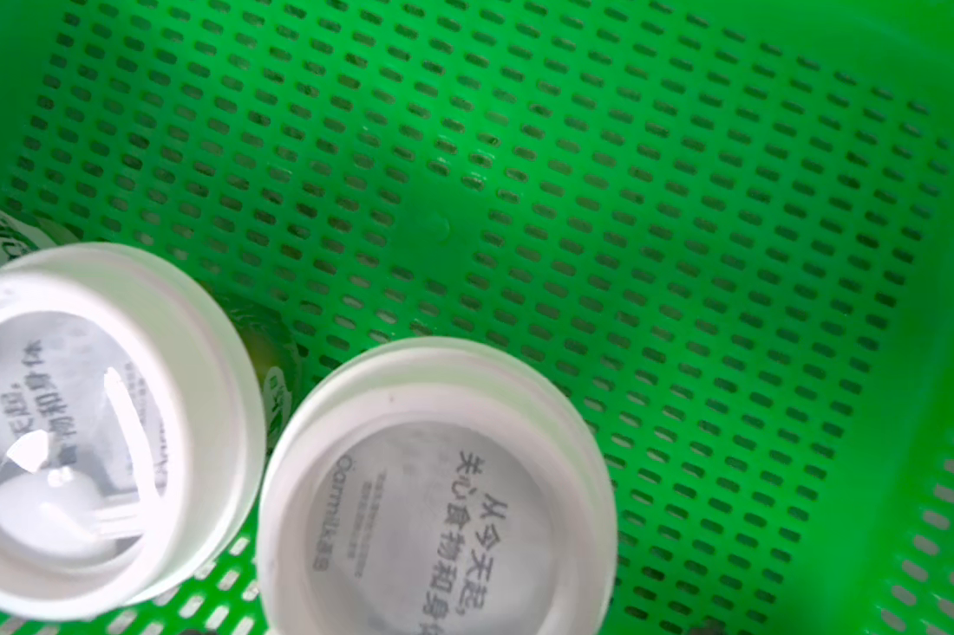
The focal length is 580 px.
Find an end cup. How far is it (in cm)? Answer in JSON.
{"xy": [435, 538], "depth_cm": 11.5}
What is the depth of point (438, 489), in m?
0.11
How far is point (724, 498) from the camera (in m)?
0.18
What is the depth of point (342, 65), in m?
0.18
